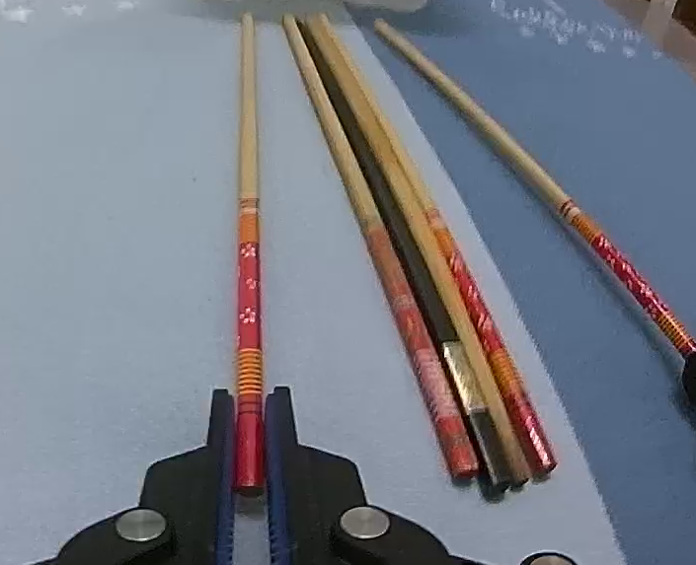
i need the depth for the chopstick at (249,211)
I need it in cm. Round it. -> Maybe 17cm.
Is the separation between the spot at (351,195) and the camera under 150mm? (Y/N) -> N
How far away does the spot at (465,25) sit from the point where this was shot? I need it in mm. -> It's about 319mm away.
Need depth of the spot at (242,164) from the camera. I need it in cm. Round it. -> Roughly 19cm from the viewpoint.
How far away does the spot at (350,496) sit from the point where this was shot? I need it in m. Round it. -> The spot at (350,496) sits about 0.09m away.
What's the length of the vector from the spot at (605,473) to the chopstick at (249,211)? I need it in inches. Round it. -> It's about 5in.
